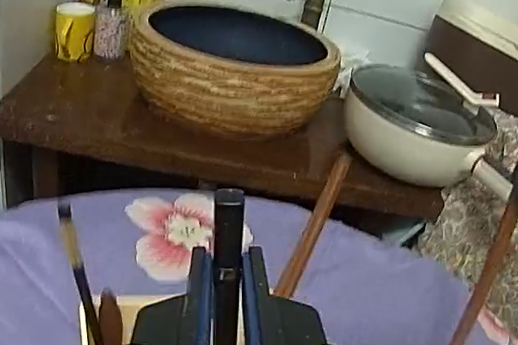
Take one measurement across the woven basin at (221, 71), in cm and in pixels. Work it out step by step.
Actual span ≈ 34.3 cm
Opposite edges: (129, 53), (330, 89)
Span in pixels = √((330 − 129)² + (89 − 53)²) = 204 px
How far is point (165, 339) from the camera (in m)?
0.086
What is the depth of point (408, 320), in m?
0.525
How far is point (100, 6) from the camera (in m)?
1.030
